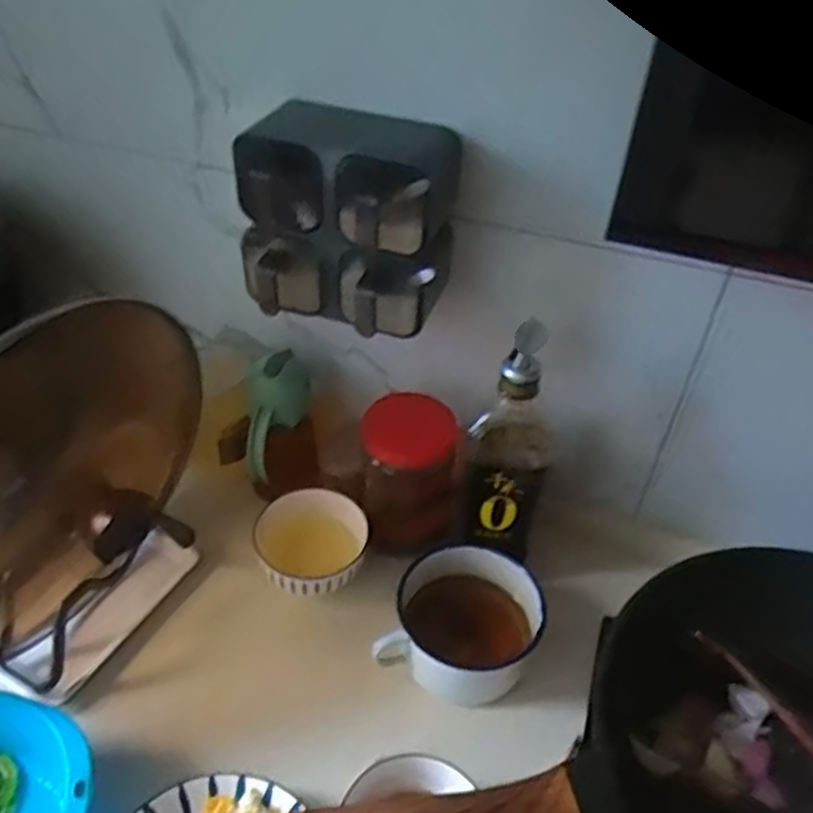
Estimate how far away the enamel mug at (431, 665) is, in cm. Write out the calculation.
Opposite edges: (499, 552), (429, 692)
Real size: about 14.8 cm
Apparent size = sqrt((499 - 429)^2 + (692 - 552)^2) = 157 px
Focal length: about 740 px
Depth = focal length * real size / apparent size = 740 * 14.8 / 157 = 69.8 cm
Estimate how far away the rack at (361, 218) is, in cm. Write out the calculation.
Opposite edges: (361, 110), (362, 336)
Real size: about 19.0 cm
Apparent size = sqrt((362 - 361)^2 + (336 - 110)^2) = 226 px
Depth = focal length * real size / apparent size = 740 * 19.0 / 226 = 62.2 cm
